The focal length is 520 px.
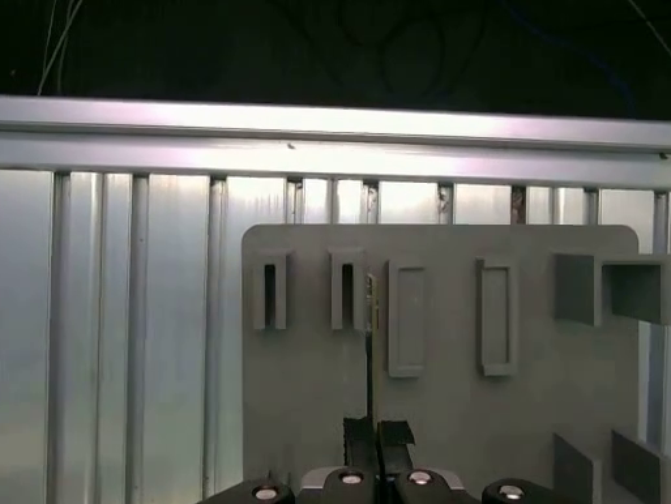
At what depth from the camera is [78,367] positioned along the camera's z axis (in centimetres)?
26.8

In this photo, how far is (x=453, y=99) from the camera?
110.5cm

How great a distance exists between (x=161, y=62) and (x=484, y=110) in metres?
0.697

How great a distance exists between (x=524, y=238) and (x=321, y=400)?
0.134 meters

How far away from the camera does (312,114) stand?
0.269m

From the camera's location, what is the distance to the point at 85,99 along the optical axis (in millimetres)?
265

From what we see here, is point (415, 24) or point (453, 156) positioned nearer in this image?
point (453, 156)

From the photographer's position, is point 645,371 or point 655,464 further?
point 645,371

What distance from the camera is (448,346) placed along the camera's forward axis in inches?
10.47

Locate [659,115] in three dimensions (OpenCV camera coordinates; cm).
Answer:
(72.0, -30.3, 112.4)

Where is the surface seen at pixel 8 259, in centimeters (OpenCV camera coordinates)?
(-16.8, 0.4, 26.5)

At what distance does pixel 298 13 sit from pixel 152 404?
1.006 m

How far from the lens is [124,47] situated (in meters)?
1.078

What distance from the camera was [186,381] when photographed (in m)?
0.269

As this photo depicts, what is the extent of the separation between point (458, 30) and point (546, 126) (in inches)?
36.81

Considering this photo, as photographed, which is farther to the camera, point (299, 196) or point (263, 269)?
point (299, 196)

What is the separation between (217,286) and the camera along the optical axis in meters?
0.270

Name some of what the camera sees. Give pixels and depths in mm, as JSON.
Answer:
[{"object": "grey holder", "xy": [448, 445], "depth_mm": 267}]
